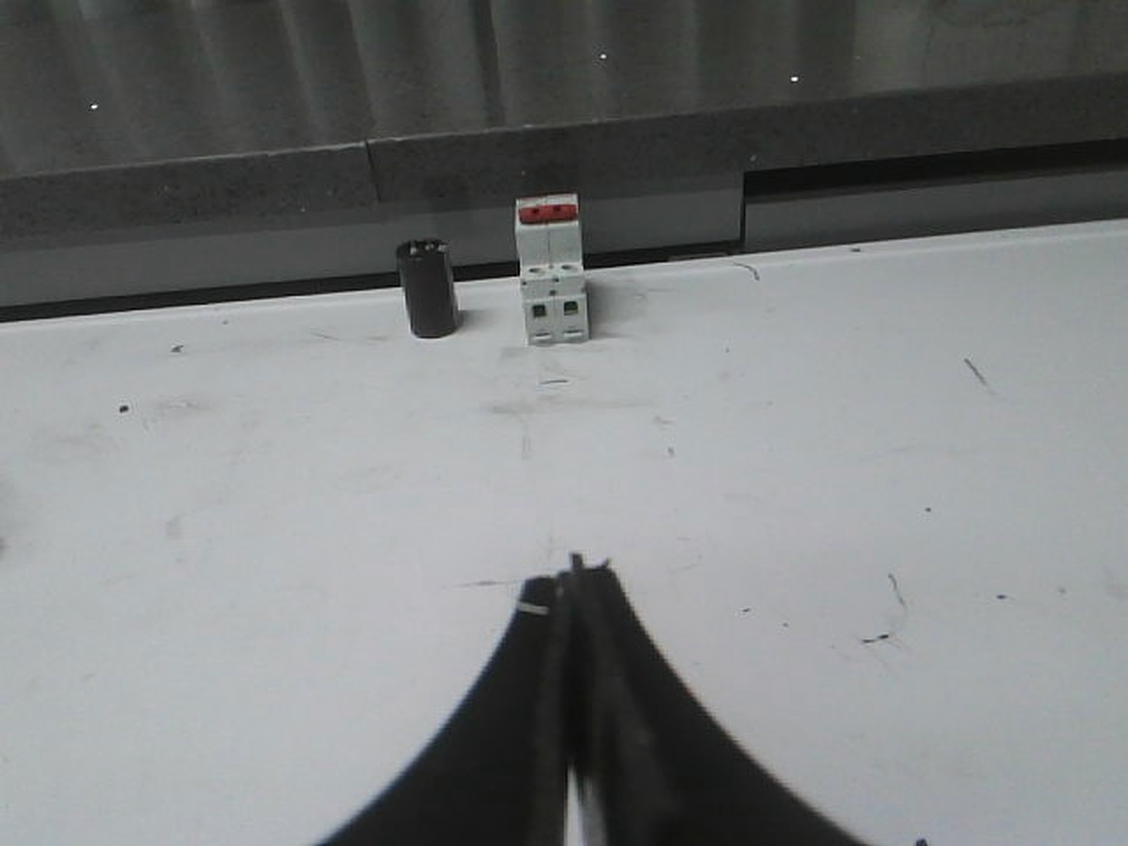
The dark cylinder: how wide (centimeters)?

The dark cylinder: about 2.9 centimeters.

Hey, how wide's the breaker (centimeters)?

I'd put it at 3.5 centimeters.

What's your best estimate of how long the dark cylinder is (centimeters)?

Roughly 5.6 centimeters.

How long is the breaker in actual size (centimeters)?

8.0 centimeters or so.

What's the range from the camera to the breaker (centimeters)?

46.9 centimeters, roughly.

